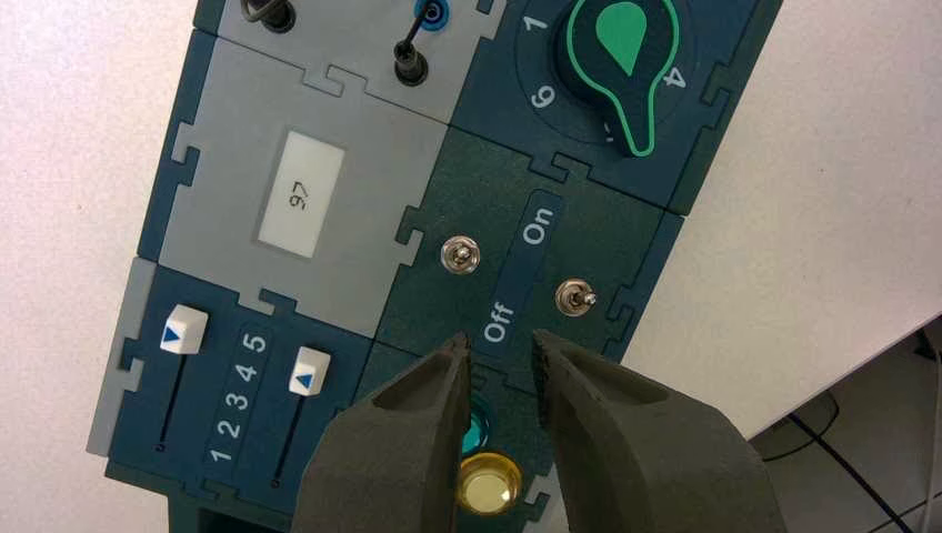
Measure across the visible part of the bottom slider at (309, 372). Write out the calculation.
True size ≈ 1.9 cm
Endpoints: (302, 396), (316, 350)
Size in pixels = sqrt((316 - 302)^2 + (396 - 350)^2) = 48 px
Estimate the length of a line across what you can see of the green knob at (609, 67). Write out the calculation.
True size ≈ 4.0 cm
Endpoints: (557, 55), (660, 80)
Size in pixels = sqrt((660 - 557)^2 + (80 - 55)^2) = 106 px
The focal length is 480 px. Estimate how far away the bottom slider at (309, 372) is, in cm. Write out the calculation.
Distance = focal length * true size / size in pixels = 480 * 1.9 / 48 = 19.0 cm
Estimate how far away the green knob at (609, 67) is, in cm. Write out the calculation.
Distance = focal length * true size / size in pixels = 480 * 4.0 / 106 = 18.1 cm
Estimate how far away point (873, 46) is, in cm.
28.2
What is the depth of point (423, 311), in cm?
21.0
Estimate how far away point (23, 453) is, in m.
0.316
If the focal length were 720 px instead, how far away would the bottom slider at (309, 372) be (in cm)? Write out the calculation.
Distance = focal length * true size / size in pixels = 720 * 1.9 / 48 = 28.5 cm
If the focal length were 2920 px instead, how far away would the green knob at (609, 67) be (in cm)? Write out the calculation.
Distance = focal length * true size / size in pixels = 2920 * 4.0 / 106 = 110.2 cm
